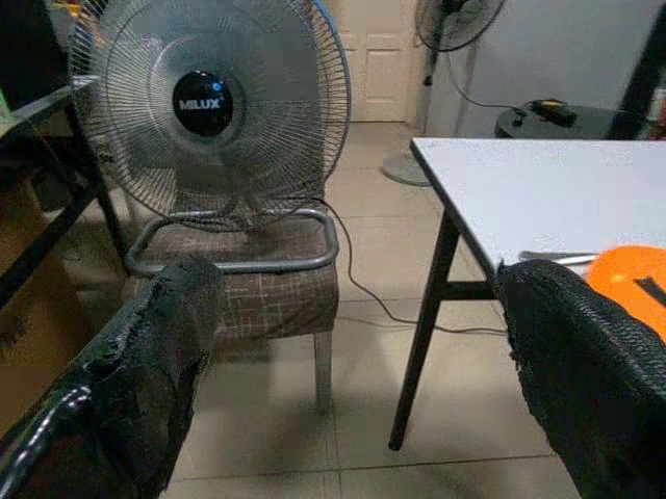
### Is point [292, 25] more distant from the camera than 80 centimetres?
no

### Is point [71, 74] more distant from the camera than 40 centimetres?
yes

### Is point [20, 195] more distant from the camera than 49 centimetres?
yes

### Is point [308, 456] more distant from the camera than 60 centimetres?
yes

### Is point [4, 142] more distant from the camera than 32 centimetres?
yes

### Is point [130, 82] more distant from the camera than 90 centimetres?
no

